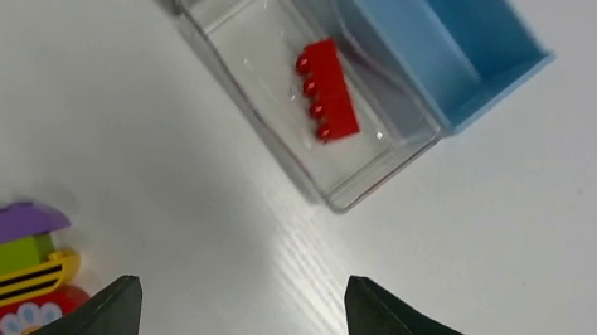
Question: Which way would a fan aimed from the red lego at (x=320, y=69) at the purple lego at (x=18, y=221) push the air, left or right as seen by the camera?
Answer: left

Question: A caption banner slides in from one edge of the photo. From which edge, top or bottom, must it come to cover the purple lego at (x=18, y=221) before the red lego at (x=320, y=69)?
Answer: bottom

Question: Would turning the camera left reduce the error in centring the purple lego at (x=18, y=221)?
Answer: yes

